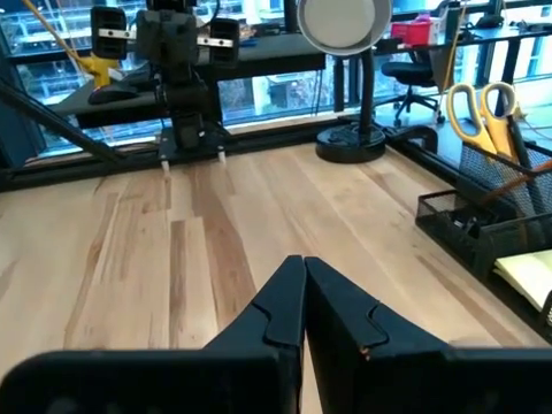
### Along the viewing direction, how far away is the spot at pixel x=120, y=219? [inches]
21.1 in

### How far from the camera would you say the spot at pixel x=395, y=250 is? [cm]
42.5 cm

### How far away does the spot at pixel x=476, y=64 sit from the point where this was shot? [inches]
143.3 in

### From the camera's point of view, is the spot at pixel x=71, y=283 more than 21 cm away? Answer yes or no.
Yes

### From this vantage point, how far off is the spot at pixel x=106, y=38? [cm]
46.4 cm

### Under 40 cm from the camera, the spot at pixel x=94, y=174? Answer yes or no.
No

